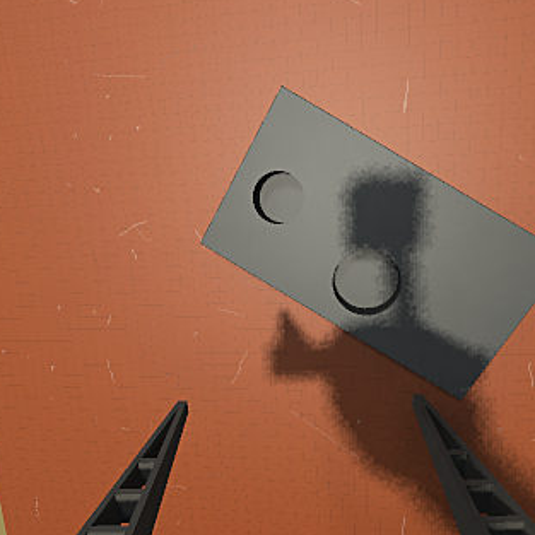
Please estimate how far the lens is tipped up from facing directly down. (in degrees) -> 13
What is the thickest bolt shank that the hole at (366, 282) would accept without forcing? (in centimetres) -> 4
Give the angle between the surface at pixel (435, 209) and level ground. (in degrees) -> 0
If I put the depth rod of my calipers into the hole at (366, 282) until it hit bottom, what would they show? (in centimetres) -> 2
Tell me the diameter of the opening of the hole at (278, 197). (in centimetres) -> 3
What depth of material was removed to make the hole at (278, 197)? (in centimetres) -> 2
